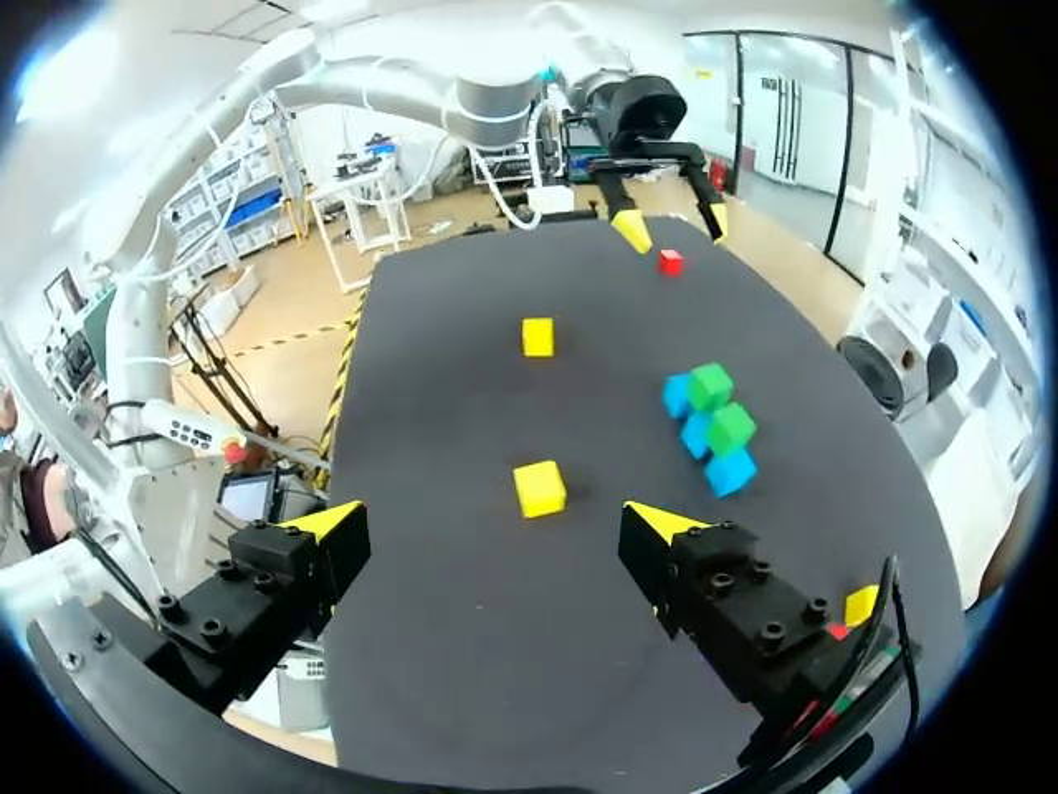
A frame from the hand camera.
To be horizontally centred in the wrist-camera photo, does the bright blue cube at (729, 472) need to move right or left? Return JSON.
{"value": "left"}
In this photo, with respect to the yellow cube at (538, 483), does the green cube at (711, 389) appear left or right? Return JSON.
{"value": "right"}
Is the bright blue cube at (729, 472) positioned nearer to the camera than the red cube at (670, 263), or farther away from it? Answer with closer or farther. Return JSON.
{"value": "closer"}
If you start at the red cube at (670, 263) and move toward the bright blue cube at (729, 472) in the picture, do you go down or up? Return JSON.
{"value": "down"}
Based on the image, is the yellow cube at (538, 483) more than 1.6 centimeters across? Return JSON.
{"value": true}
Going from the red cube at (670, 263) to the yellow cube at (538, 483), what are the camera-frame left/right, up/down and forward/back distances? Measure in centimeters. Use signs: + is right and up and forward. Return JSON.
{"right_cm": -23.2, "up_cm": -26.0, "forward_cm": -23.1}
